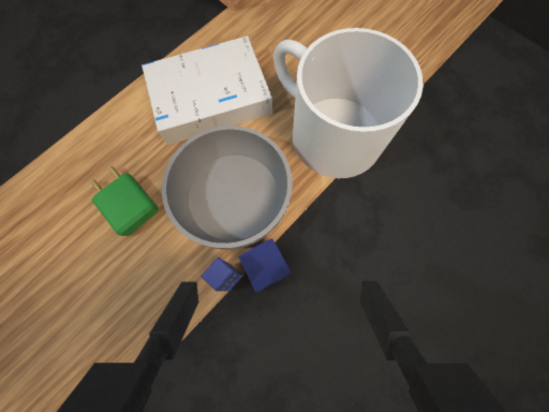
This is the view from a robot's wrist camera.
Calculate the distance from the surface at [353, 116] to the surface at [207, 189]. 154 mm
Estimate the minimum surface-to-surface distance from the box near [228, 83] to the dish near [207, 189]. 20 mm
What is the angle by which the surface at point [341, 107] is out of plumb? 90°
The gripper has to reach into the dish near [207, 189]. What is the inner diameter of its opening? 95 mm
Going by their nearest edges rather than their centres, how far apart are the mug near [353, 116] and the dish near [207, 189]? 20 mm
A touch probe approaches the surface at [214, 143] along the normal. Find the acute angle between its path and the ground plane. 12°
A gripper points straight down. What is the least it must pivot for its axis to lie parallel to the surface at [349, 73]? 0°
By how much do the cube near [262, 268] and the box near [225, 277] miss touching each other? 5 mm
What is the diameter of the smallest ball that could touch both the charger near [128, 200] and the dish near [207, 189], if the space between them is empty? 18 mm
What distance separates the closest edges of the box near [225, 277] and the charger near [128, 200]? 79 mm
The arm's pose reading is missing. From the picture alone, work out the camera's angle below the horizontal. 73°
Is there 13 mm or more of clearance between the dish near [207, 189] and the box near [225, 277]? no
